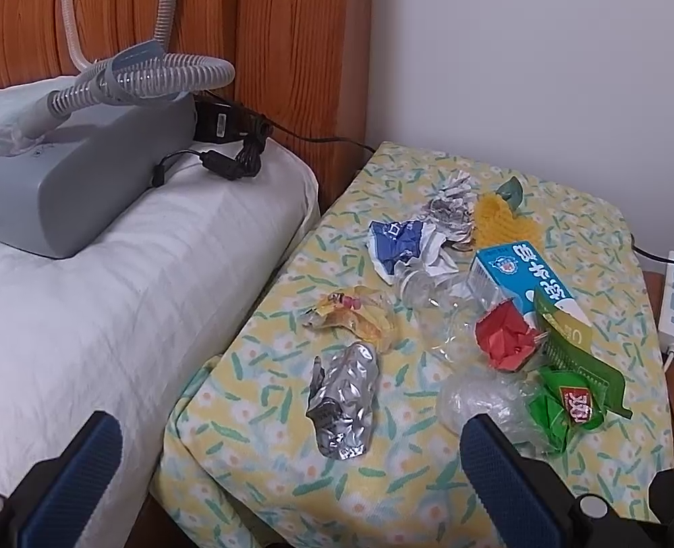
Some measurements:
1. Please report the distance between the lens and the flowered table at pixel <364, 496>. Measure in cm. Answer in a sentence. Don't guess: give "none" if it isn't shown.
I'd estimate 23 centimetres.
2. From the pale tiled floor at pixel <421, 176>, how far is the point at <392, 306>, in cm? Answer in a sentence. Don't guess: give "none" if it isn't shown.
none
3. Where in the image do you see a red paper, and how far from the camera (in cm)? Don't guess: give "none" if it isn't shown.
<502, 334>, 27 centimetres
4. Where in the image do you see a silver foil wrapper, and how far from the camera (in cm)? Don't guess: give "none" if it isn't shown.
<343, 401>, 24 centimetres
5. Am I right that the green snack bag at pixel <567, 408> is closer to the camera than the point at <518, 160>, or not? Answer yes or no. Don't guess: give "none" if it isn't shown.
Yes
